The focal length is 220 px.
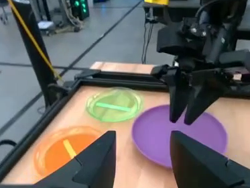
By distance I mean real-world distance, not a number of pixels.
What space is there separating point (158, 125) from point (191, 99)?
0.680ft

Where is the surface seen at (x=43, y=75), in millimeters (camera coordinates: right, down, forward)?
(-573, -129, 1541)

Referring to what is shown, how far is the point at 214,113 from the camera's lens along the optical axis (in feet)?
1.772

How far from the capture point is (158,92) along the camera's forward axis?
0.644 metres

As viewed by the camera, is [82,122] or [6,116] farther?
[6,116]

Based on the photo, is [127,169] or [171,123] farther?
[171,123]

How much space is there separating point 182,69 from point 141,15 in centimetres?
533.3

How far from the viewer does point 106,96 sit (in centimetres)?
63.7

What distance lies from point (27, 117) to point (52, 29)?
3064mm

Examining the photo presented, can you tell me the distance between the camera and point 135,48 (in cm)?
356.8

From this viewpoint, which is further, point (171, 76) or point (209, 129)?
point (209, 129)

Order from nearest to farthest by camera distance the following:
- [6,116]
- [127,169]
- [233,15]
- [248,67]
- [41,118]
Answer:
[248,67] < [233,15] < [127,169] < [41,118] < [6,116]

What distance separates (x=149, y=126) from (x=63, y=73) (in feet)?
8.620

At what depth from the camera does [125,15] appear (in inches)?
215.14

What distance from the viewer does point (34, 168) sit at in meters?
0.425

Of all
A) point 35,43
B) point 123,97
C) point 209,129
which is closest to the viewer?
point 209,129

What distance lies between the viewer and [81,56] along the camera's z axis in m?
3.404

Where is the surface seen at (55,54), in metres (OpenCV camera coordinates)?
(-1.129, -0.649, 3.586)

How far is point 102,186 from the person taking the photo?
7.2cm

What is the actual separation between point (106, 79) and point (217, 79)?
0.459m

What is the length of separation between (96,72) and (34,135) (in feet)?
1.035

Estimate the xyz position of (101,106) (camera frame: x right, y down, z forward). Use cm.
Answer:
(-6.5, 3.5, 59.8)

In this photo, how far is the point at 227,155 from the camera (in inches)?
16.75
